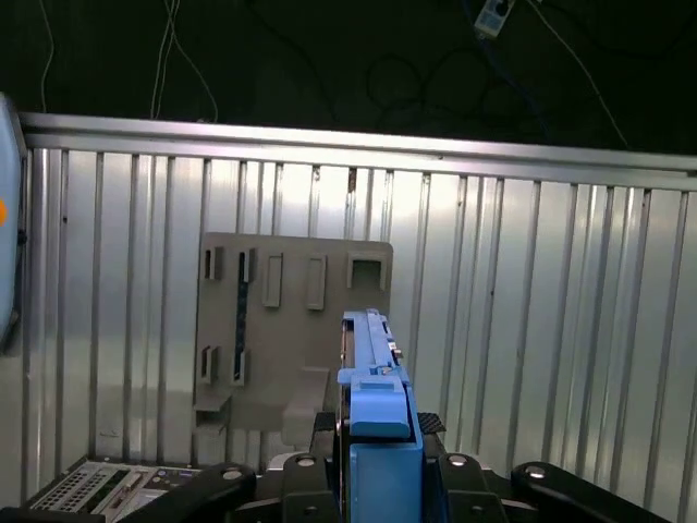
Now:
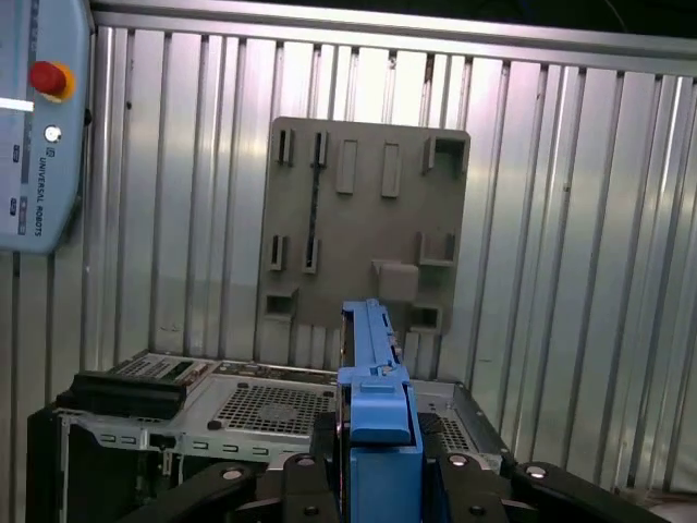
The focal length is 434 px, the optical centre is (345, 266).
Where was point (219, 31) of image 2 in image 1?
[148, 150]
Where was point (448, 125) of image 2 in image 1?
[371, 237]
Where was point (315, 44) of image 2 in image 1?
[241, 160]
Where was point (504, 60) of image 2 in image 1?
[424, 172]
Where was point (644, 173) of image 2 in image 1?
[565, 277]
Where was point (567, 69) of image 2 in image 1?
[486, 179]
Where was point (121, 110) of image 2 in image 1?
[57, 225]
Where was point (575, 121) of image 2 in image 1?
[496, 228]
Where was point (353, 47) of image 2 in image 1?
[277, 163]
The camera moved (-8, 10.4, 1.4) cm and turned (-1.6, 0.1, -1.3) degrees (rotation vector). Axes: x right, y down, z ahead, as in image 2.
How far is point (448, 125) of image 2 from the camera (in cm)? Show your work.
In image 1: (371, 237)
Lens distortion: small
With the camera's turn undone = (371, 237) rotated by (1.6, -0.1, 1.3) degrees = (371, 225)
Shift in y = 225 - 125 = 100 px
Pixels from centre = 225 - 266 = -41 px
Depth = (focal length * move down - pixels from centre * move ahead) / shift = (434 * 10.4 - (-41) * 1.4) / 100 = (4513.6 - (-57.4)) / 100 = 4571 / 100 = 45.7 cm
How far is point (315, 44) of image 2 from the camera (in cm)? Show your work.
In image 1: (241, 160)
Lens distortion: small
With the camera's turn undone = (241, 160) rotated by (1.6, -0.1, 1.3) degrees = (242, 145)
Shift in y = 145 - 44 = 101 px
Pixels from centre = 145 - 266 = -121 px
Depth = (focal length * move down - pixels from centre * move ahead) / shift = (434 * 10.4 - (-121) * 1.4) / 101 = (4513.6 - (-169.4)) / 101 = 4683 / 101 = 46.4 cm
